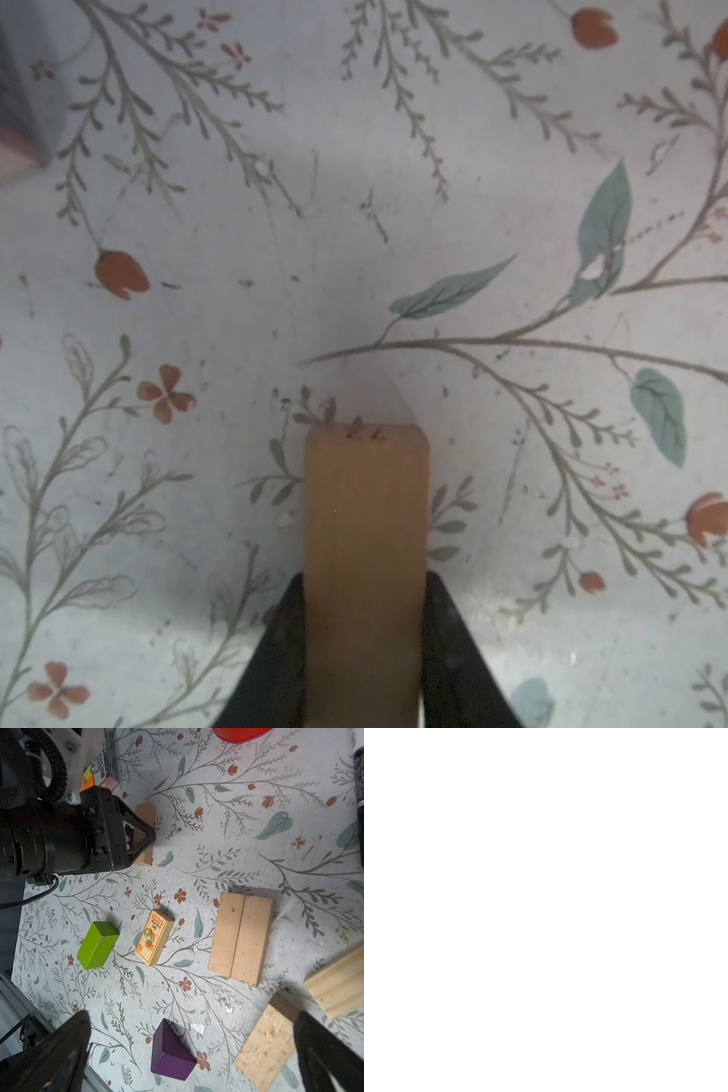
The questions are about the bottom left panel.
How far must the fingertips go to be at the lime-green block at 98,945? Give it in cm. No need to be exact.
about 23 cm
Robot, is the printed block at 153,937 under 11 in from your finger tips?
yes
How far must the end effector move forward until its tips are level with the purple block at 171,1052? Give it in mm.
about 63 mm
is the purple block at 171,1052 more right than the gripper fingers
no
